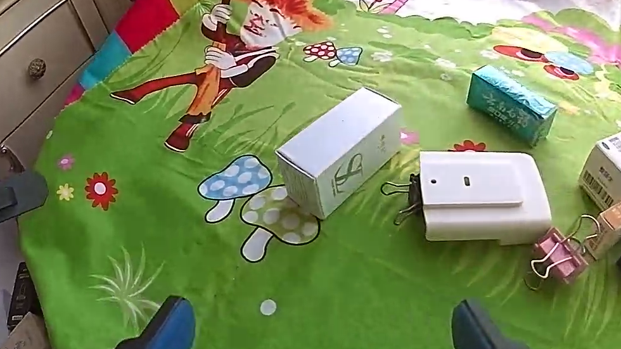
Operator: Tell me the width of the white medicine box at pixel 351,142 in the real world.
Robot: To grasp the white medicine box at pixel 351,142, the gripper must open about 5.1 centimetres.
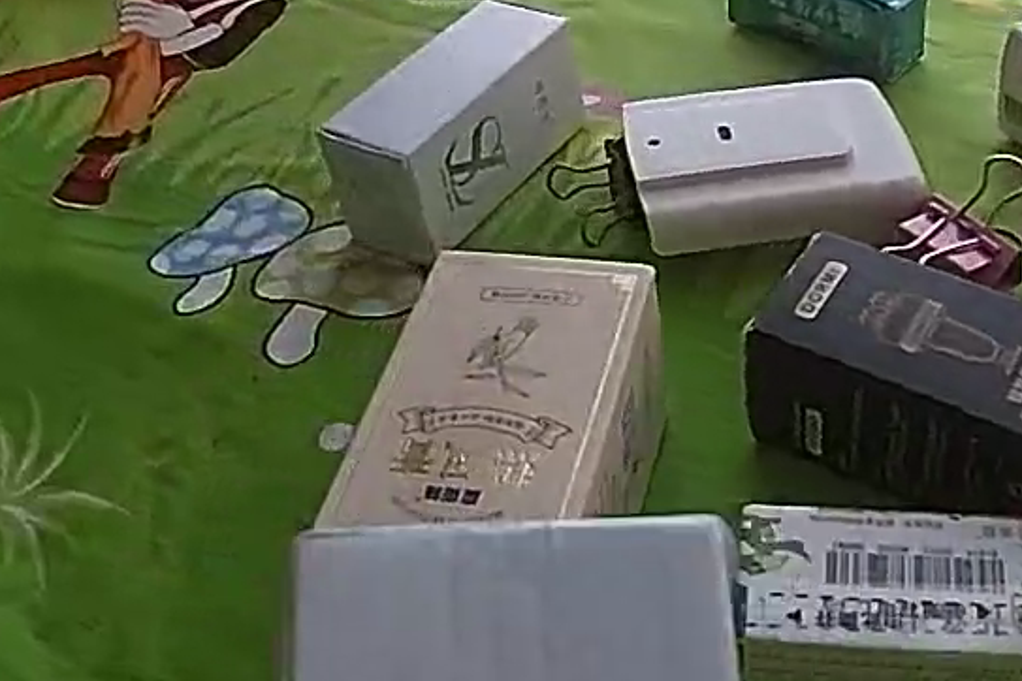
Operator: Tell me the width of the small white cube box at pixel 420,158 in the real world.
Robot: To grasp the small white cube box at pixel 420,158, the gripper must open about 5.2 centimetres.
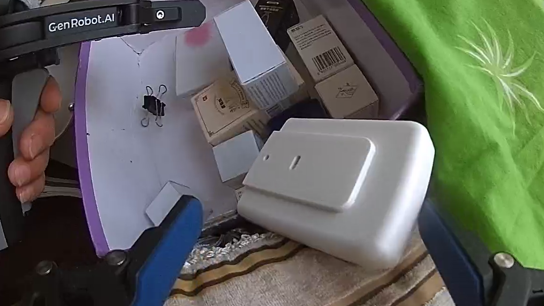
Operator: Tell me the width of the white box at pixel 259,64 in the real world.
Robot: To grasp the white box at pixel 259,64, the gripper must open about 3.6 centimetres.
